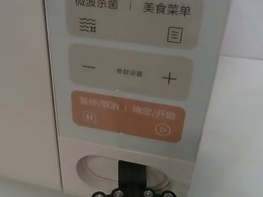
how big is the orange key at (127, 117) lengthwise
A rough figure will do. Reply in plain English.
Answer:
Taking its longest dimension, the orange key at (127, 117) measures about 0.06 m.
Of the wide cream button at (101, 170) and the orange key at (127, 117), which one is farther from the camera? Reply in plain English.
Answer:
In terms of distance to the camera, between the orange key at (127, 117) and the wide cream button at (101, 170) the larger belongs to the wide cream button.
